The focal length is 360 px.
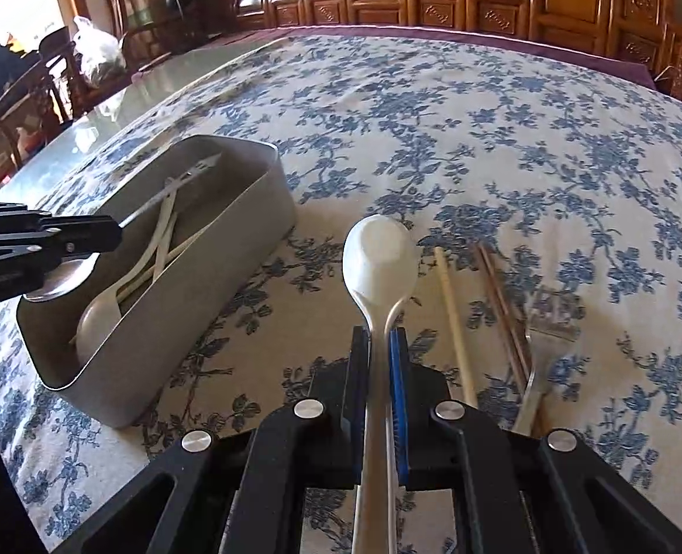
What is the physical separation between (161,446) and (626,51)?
134.7cm

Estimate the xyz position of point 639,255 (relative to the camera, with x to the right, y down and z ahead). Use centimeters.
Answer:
(20.6, -1.1, 18.7)

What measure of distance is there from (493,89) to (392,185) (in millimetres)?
232

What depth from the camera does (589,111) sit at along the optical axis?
12.42 inches

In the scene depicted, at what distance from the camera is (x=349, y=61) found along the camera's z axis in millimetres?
493

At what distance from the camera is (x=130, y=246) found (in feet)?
0.86

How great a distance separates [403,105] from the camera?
360mm

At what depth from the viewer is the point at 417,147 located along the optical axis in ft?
0.98

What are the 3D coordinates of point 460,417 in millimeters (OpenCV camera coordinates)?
(27, 33, 77)

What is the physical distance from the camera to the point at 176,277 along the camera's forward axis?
0.18 m

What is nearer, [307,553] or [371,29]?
[307,553]

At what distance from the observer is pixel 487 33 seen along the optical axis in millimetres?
925

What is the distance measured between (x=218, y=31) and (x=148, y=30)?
40.6cm

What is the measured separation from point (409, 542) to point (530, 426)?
0.255ft

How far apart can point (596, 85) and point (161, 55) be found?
182.6cm

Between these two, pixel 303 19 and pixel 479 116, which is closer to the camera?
pixel 479 116

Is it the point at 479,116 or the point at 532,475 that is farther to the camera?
the point at 479,116

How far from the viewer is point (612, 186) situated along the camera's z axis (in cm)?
23.0

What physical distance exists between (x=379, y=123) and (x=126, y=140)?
0.39m

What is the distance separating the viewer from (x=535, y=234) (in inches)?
8.51

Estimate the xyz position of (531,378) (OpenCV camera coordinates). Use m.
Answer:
(0.094, 0.053, 0.158)

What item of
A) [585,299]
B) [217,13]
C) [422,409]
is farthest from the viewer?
[217,13]

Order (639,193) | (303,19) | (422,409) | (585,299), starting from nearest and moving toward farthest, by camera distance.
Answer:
(422,409)
(585,299)
(639,193)
(303,19)
